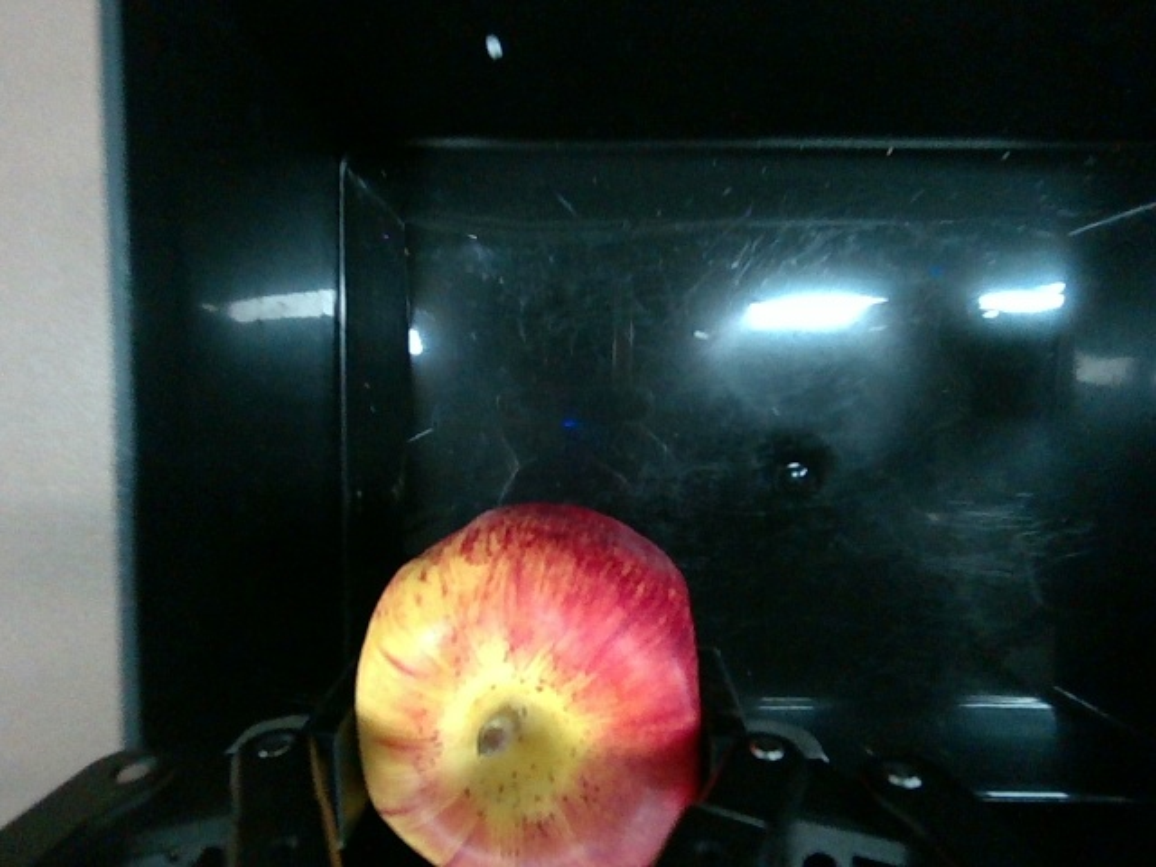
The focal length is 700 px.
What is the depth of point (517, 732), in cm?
12.0
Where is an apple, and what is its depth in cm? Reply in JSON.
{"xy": [528, 703], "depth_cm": 11.9}
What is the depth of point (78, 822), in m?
0.094
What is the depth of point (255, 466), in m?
0.175
